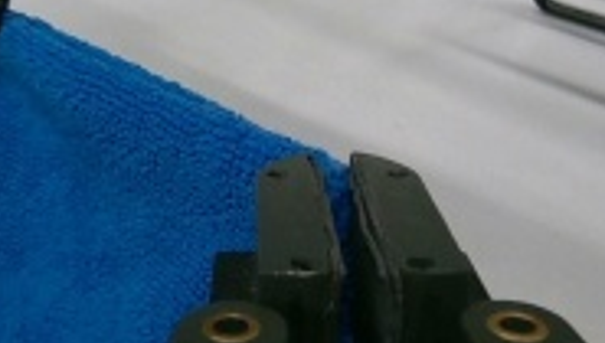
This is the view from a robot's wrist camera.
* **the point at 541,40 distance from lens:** 0.22 m
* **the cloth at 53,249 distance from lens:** 0.18 m
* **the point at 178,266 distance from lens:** 0.16 m
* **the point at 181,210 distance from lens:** 0.16 m
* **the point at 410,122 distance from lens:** 0.21 m
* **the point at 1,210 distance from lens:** 0.18 m
